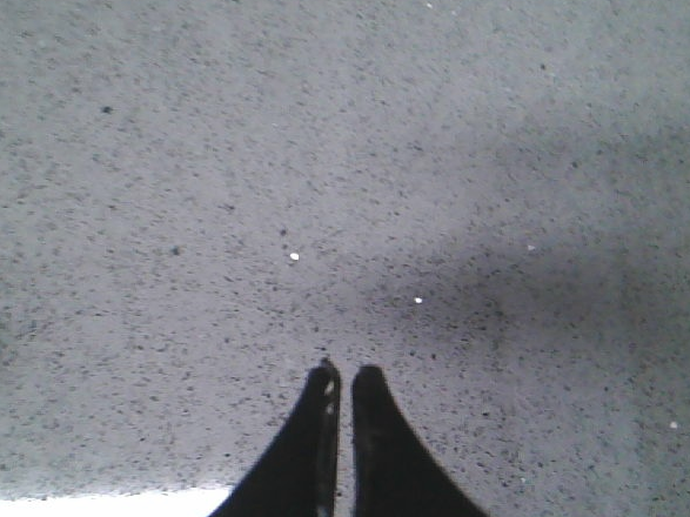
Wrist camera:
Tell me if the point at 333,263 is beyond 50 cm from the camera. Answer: No
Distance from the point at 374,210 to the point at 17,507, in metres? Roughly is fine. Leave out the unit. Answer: 0.24
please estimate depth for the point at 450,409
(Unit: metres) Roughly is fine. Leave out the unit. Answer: 0.31
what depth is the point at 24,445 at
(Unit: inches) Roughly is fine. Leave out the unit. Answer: 12
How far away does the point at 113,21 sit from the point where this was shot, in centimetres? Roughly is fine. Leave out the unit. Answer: 34
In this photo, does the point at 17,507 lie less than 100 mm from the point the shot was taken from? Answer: No
